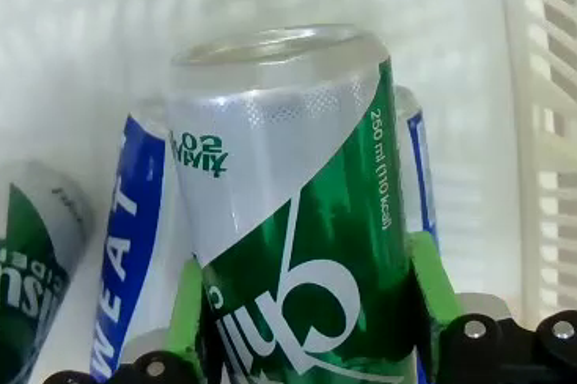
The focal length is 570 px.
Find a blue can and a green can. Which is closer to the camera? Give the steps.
Blue can: at (137, 236), depth ≈ 17.7 cm
Green can: at (299, 219), depth ≈ 10.9 cm
Comparison: 10.9 < 17.7
Answer: green can
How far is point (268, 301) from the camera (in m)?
0.113
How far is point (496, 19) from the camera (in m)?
0.229
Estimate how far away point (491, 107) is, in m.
0.238
